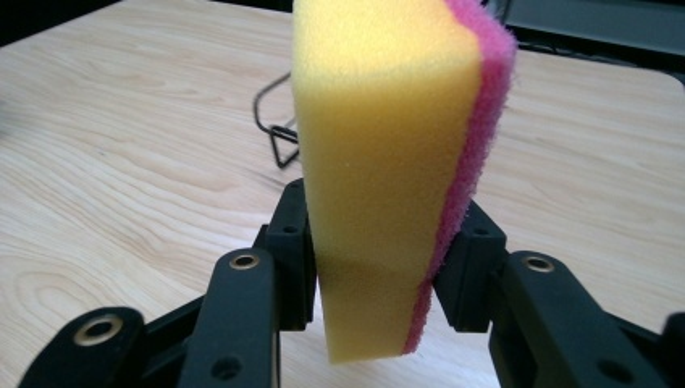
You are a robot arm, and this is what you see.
The sponge at (380, 162) appears at a camera distance of 0.056 metres.
The 3D distance between pixel (626, 231) and the sponge at (380, 162) comes to 0.256 metres.
From the camera's viewpoint, the closer of pixel (432, 367) and pixel (626, 231) is pixel (432, 367).
